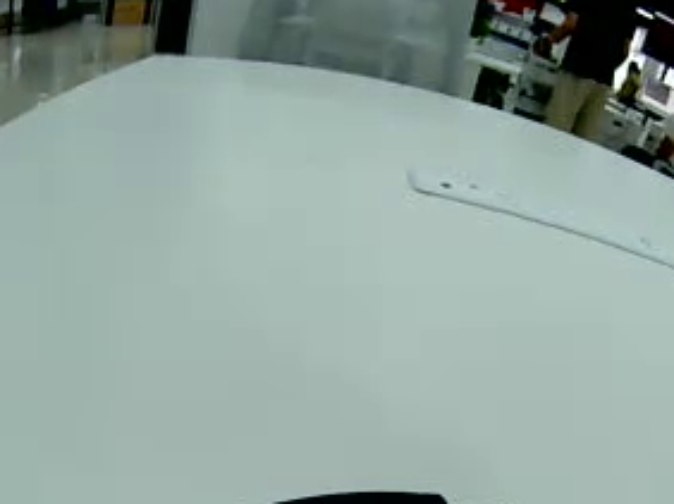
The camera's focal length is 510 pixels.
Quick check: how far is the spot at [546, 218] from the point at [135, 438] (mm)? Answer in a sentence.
The point at [135, 438] lies at a distance from the spot at [546, 218] of about 369 millimetres.
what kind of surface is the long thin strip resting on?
it's on a big, smooth white tabletop.
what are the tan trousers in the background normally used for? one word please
clothing
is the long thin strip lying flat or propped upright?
it's lying flat.
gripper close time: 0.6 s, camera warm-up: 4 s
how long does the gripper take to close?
0.6 s
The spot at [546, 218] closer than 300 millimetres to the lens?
Nope.
